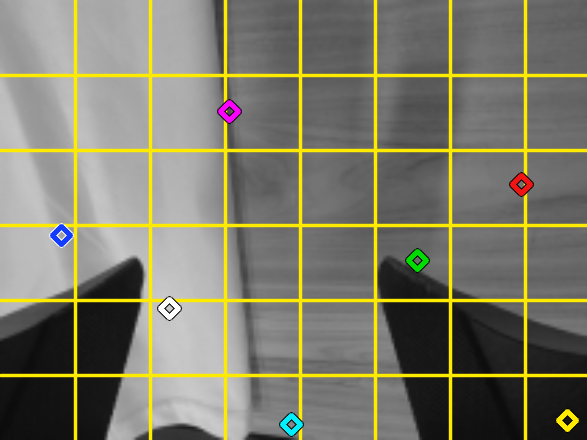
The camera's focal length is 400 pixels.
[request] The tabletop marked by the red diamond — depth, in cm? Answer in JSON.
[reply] {"result_cm": 16.3}
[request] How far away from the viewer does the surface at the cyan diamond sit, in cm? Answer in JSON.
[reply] {"result_cm": 24.4}
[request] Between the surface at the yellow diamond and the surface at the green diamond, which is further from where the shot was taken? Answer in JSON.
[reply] {"result": "surface at the green diamond"}
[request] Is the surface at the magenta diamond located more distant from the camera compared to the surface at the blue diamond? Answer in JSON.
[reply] {"result": false}
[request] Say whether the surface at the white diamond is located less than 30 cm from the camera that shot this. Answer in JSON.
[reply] {"result": true}
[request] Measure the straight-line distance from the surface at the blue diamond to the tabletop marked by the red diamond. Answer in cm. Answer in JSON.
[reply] {"result_cm": 22.3}
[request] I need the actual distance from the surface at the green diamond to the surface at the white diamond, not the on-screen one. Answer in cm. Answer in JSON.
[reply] {"result_cm": 13.4}
